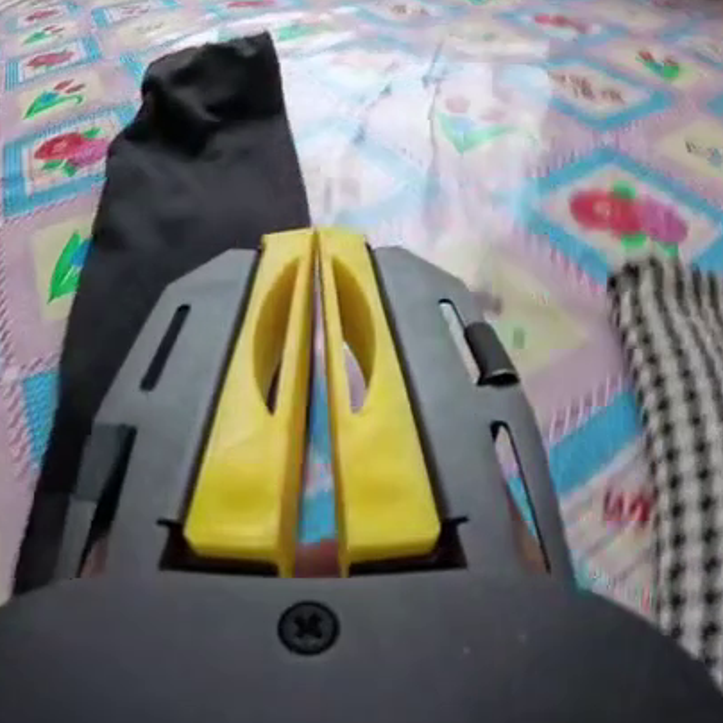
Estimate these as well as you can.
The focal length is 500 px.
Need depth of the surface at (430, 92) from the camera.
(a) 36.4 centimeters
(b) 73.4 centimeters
b
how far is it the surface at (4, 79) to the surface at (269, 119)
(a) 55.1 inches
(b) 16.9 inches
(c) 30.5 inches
c
